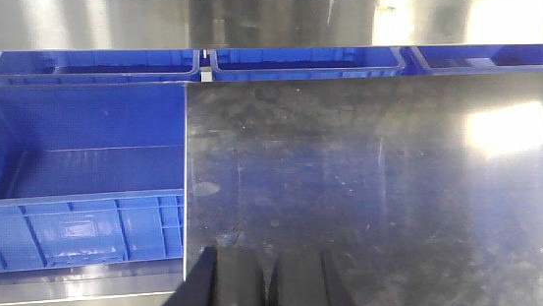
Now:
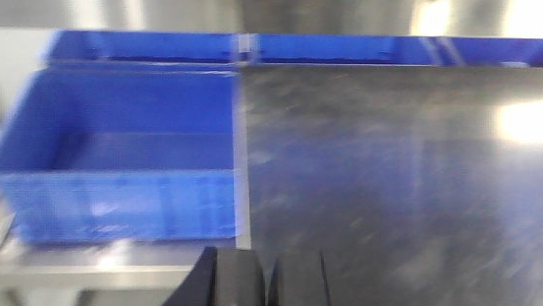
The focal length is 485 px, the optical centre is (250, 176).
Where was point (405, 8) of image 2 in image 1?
[364, 17]
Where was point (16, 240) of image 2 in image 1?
out of view
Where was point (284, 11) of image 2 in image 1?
[238, 24]
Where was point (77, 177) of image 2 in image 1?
[25, 204]
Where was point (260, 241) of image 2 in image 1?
hidden
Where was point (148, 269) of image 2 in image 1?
[109, 295]
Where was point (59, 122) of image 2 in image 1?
[6, 141]
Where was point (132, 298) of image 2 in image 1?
out of view
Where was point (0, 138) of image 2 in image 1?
out of view
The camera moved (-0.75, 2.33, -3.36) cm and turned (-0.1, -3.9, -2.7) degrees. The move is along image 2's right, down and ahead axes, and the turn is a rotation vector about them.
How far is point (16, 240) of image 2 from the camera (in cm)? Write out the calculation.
Match in image 1: out of view, so can't triangulate
Depth ≈ 90.6 cm
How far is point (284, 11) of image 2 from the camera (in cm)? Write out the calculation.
Match in image 1: (238, 24)
Lens distortion: small
Corrected for the turn = (238, 24) rotated by (0.1, 3.9, 2.7) degrees = (278, 23)
Parallax in y = 23 − 11 = 12 px
Pixels from centre = 23 − 176 = -153 px
Depth = (focal length × move down − pixels from centre × move ahead) ÷ parallax = (485 × 2.33 − (-153) × (-3.36)) ÷ 12 = (1130.05 − 514.08) ÷ 12 = 615.97 ÷ 12 = 51.3 cm
